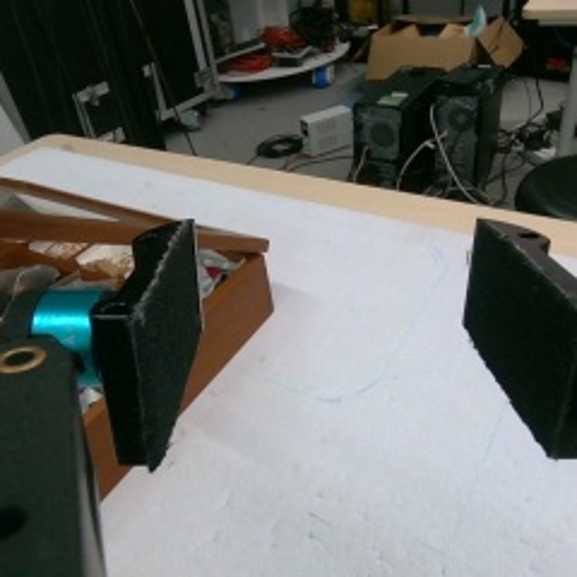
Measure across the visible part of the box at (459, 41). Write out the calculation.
True span ~ 68.4 cm
Opposite edges: (371, 50), (514, 36)
Span in the image = sqrt((514 - 371)**2 + (50 - 36)**2) = 144 px
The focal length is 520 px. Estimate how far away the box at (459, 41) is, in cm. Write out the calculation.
Depth = focal length * true span / span in the image = 520 * 68.4 / 144 = 247.0 cm
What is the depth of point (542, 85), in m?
2.547
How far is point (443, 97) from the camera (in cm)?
167.2
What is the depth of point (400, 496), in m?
0.260
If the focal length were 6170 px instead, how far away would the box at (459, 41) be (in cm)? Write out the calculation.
Depth = focal length * true span / span in the image = 6170 * 68.4 / 144 = 2930.8 cm
